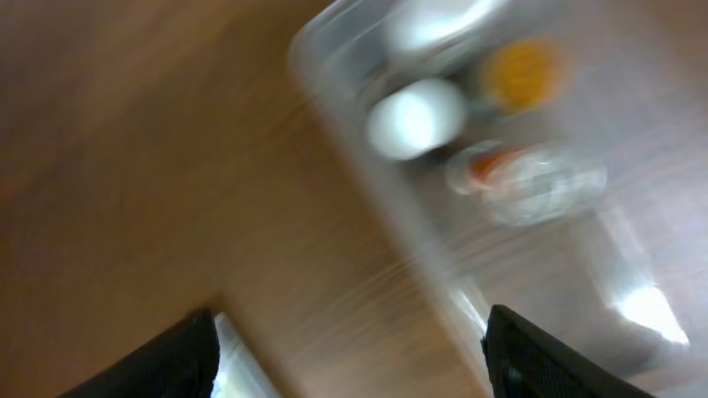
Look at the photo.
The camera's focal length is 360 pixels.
> As seen in the photo, which lies farther from the camera: the spot at (440, 96) or the spot at (247, 201)?
Options: the spot at (247, 201) | the spot at (440, 96)
the spot at (247, 201)
> I want to know how far the spot at (333, 92) is from the camera.
Options: 11 in | 3 in | 5 in | 1 in
11 in
> Distance of the spot at (584, 25) from camera < 4.8 in?
Options: No | Yes
No
> what's the real distance the spot at (247, 201) to the spot at (530, 122)
Options: 5 in | 9 in
9 in
> camera to the spot at (483, 85) distance pls
Options: 21 in | 10 in
10 in
